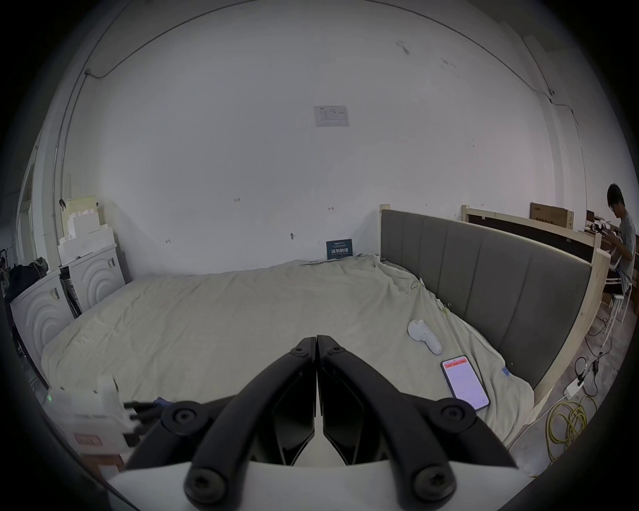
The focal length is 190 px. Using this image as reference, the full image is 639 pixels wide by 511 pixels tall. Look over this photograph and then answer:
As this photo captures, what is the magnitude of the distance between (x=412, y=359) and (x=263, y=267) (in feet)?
3.582

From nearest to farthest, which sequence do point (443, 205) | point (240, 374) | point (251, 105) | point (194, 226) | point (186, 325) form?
point (240, 374), point (186, 325), point (251, 105), point (194, 226), point (443, 205)

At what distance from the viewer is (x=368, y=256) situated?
1.193 meters

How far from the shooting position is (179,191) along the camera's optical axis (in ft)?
3.480

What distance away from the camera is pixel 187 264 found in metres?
1.212

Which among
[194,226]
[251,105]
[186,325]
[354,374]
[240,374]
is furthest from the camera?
[194,226]

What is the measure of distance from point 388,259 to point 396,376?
2.535ft

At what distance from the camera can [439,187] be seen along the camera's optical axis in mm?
1229

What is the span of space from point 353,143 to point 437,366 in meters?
1.267

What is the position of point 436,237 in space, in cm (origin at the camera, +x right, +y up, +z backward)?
(42.8, 6.7, -60.6)

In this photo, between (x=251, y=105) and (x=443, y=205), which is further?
(x=443, y=205)

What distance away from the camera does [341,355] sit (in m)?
0.080

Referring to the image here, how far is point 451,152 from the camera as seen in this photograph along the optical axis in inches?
45.09

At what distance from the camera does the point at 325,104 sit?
1006mm

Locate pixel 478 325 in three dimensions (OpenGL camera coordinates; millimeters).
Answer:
(446, -195, -383)

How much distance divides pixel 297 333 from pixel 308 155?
1042 millimetres

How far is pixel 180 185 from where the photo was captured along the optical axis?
3.441 feet

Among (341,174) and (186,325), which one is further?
(341,174)

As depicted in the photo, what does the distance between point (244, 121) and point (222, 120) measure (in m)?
0.165

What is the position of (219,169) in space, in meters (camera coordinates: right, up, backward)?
(-0.668, 0.579, -1.061)

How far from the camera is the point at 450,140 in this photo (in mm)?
1116

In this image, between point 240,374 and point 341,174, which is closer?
point 240,374

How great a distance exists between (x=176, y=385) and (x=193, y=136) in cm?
143.3
